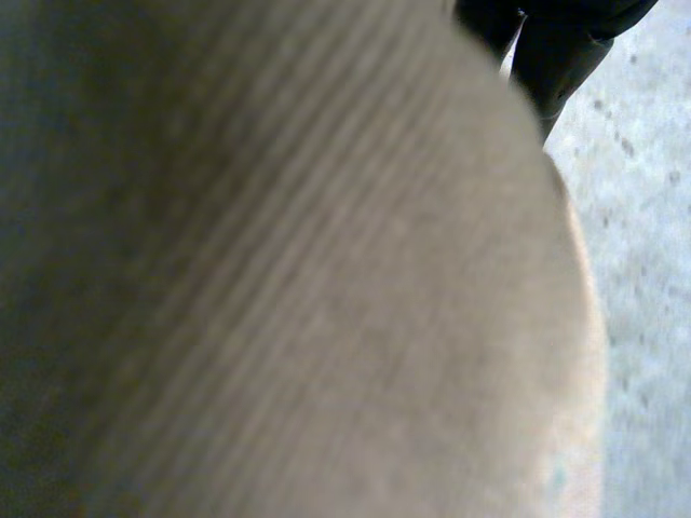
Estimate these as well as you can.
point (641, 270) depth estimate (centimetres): 51.7
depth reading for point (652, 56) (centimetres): 67.8
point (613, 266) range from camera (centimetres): 51.9
